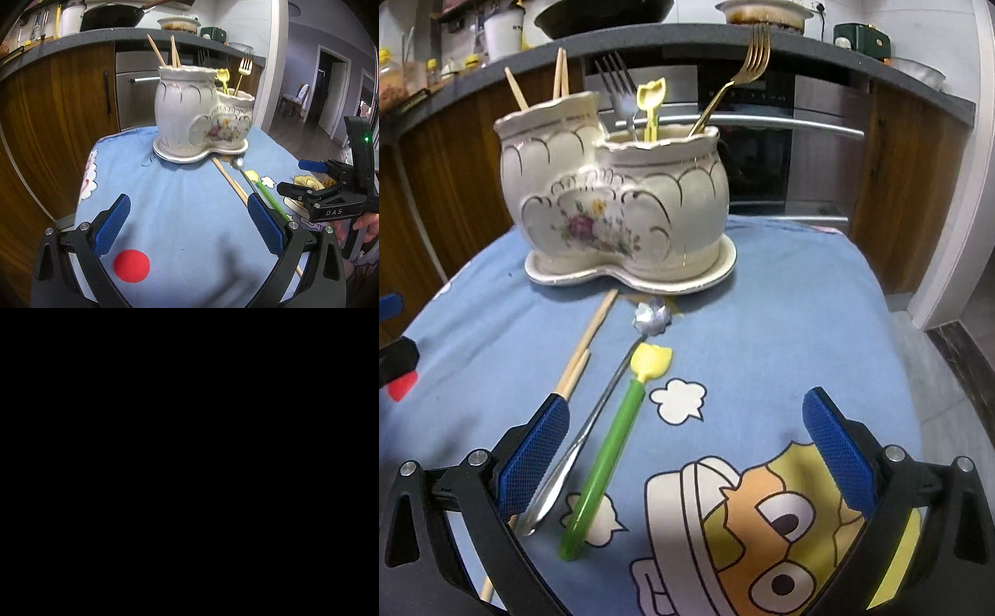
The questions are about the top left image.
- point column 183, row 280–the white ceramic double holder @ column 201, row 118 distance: 19.0 cm.
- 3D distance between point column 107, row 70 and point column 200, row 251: 50.5 cm.
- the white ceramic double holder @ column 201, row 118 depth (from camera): 18.8 cm.
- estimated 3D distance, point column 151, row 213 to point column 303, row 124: 357.3 cm.
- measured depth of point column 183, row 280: 10.1 cm.
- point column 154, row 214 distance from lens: 16.1 cm.
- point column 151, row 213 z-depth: 16.2 cm.
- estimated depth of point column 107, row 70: 35.2 cm.
